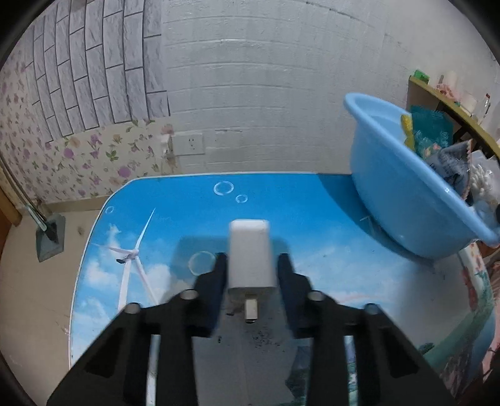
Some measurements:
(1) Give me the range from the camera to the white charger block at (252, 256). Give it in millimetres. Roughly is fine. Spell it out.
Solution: one hundred three millimetres
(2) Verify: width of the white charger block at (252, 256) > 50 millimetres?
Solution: nope
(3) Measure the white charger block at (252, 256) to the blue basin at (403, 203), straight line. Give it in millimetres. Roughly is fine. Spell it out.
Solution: one hundred twenty-one millimetres
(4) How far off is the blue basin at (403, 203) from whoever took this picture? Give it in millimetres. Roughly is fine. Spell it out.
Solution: one hundred fourteen millimetres
